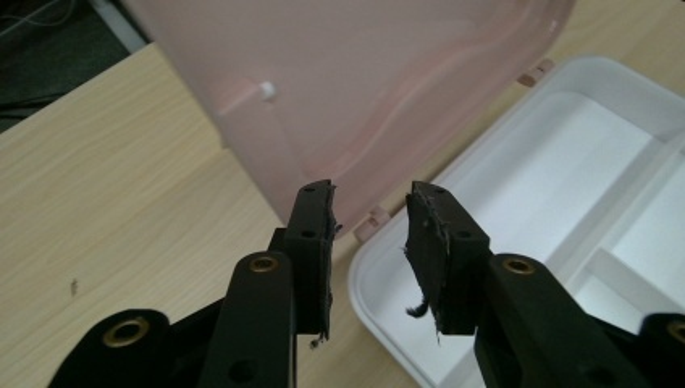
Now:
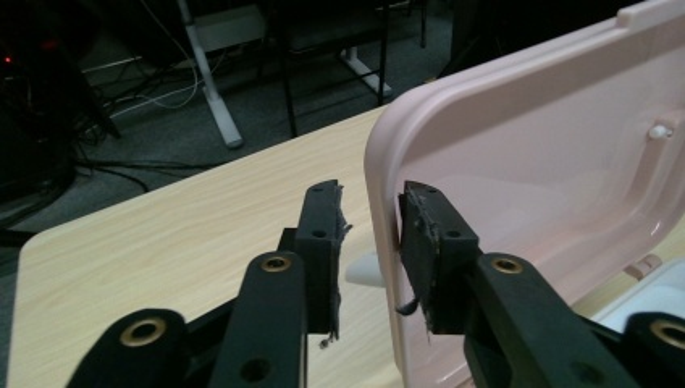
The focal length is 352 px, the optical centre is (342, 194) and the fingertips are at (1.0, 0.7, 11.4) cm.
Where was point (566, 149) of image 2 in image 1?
out of view
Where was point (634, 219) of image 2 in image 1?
[527, 23]
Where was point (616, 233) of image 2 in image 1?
[512, 44]
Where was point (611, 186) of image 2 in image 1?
out of view
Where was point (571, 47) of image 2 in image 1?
out of view
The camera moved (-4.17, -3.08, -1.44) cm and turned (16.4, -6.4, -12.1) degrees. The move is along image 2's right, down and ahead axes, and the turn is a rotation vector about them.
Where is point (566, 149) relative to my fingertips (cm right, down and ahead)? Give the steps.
Same point in image 1: out of view, so can't triangulate
Estimated depth ≈ 18.6 cm
Right of the camera = (x - centre x) × depth / focal length = (566 - 342) × 18.6 / 352 = 11.8 cm
Down from the camera = (y - centre y) × depth / focal length = (149 - 194) × 18.6 / 352 = -2.4 cm
Offset = (right, down, depth) - fingertips = (11.8, -2.4, 18.6) - (1.0, 0.7, 11.4) = (10.8, -3.1, 7.2) cm
Between the fingers? no
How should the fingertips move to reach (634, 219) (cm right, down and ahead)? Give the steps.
Same point in image 1: (527, 23)
Lens distortion: small
Corrected for the turn = (527, 23) rotated by (-16.4, 6.4, 12.1) degrees = (585, 172)
Disparity in x = 585 - 634 = -49 px
Pixels from centre = 585 - 342 = 243 px
Depth = (focal length × move right - pixels from centre × move ahead) / disparity = (352 × (-4.17) - 243 × (-1.44)) / (-49) = (-1467.84 - (-349.92)) / (-49) = -1117.92 / (-49) = 22.8 cm
Right of the camera ≈ 19.1 cm
Down from the camera ≈ 1.6 cm
Offset = (right, down, depth) - fingertips = (19.1, 1.6, 22.8) - (1.0, 0.7, 11.4) = (18.1, 0.9, 11.4) cm
Between the fingers? no
